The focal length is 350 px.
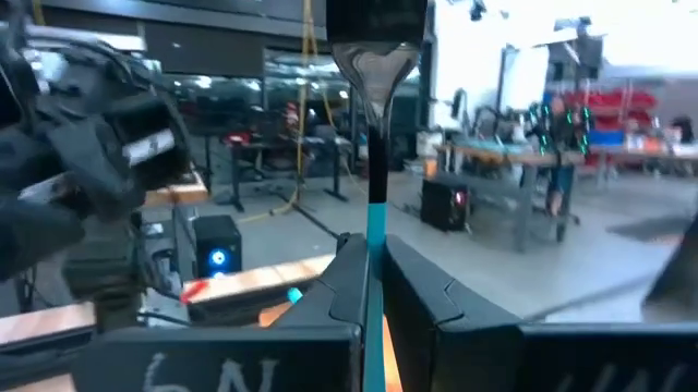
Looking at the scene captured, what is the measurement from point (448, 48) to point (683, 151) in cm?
327.0

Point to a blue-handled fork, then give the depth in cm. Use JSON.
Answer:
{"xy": [376, 233], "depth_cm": 10.1}

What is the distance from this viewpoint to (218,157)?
4.73 m

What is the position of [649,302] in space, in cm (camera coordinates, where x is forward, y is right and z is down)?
(228.3, 197.4, 71.1)

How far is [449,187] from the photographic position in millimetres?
3487

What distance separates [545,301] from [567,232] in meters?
1.59

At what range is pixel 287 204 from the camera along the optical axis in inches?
176.37

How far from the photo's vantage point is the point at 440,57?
521.4cm

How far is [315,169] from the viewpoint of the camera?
16.691 feet

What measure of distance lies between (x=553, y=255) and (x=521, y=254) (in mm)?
263

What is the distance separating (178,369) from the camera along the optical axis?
0.04 metres

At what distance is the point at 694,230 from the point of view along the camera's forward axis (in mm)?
2063

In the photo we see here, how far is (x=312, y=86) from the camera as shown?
16.352ft

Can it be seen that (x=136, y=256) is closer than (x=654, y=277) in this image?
Yes

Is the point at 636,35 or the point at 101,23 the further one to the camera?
the point at 636,35

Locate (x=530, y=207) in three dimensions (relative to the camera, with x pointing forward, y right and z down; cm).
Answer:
(307.3, 160.7, 12.5)

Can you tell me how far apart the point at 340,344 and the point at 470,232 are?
12.323ft

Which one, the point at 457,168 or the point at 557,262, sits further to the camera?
the point at 457,168
